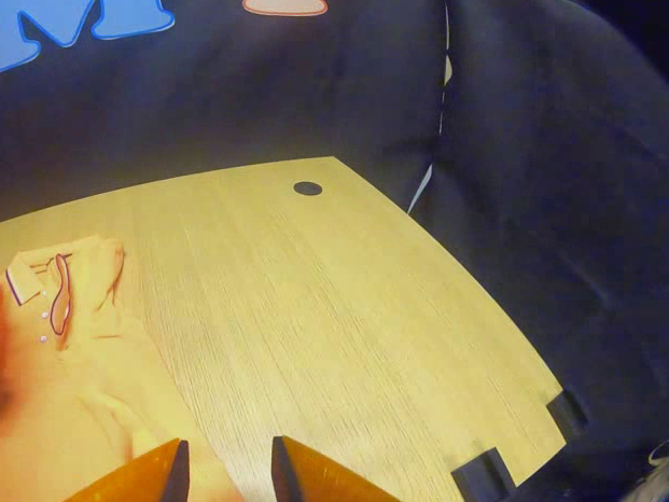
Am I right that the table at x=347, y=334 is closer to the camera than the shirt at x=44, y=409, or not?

Nope

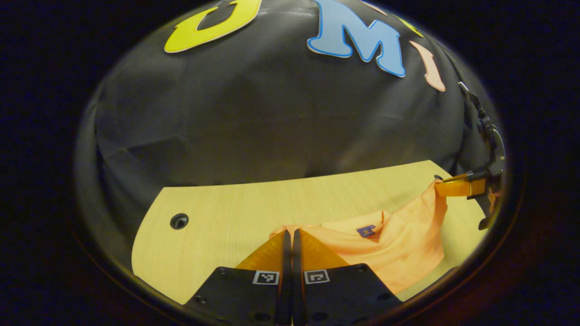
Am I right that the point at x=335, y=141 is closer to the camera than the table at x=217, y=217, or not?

Nope

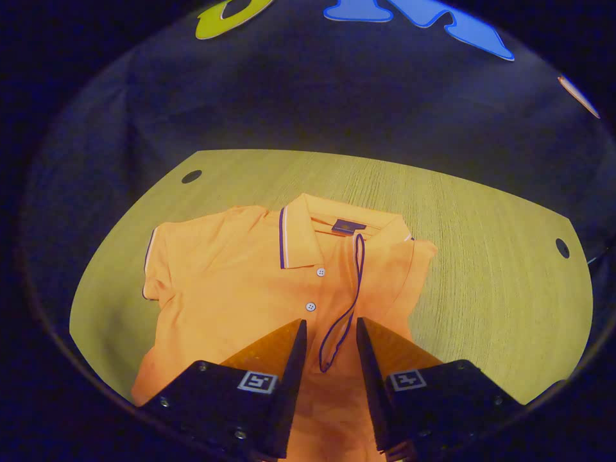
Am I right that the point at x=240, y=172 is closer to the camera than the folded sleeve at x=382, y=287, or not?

Nope

